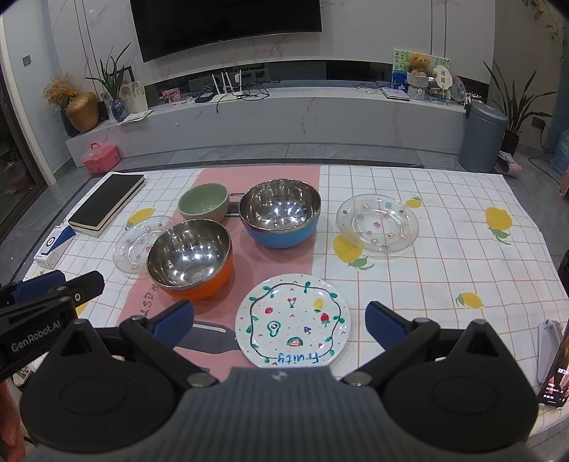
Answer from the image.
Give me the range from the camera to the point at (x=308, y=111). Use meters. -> The point at (x=308, y=111) sits about 1.453 meters away.
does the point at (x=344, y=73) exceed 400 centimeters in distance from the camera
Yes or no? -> no
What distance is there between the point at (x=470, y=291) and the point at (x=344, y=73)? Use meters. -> Roughly 1.668 meters.
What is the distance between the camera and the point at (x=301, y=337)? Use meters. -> Close to 0.327 meters.
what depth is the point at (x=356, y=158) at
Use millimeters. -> The point at (x=356, y=158) sits about 1438 millimeters away.
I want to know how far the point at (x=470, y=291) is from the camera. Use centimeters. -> Roughly 34.2 centimeters.
